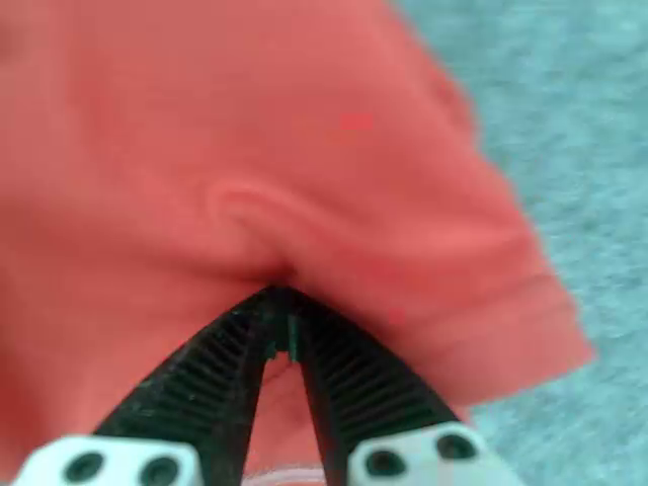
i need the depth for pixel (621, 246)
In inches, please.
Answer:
Approximately 5.1 in.
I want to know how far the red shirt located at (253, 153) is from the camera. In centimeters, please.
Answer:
11.5 cm.
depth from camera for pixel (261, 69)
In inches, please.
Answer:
Around 4.2 in.
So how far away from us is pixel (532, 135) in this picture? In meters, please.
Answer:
The camera is 0.116 m from pixel (532, 135).
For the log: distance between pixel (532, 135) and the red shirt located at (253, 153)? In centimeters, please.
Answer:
Roughly 7.0 cm in a straight line.
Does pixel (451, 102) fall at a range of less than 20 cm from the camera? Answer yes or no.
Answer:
yes
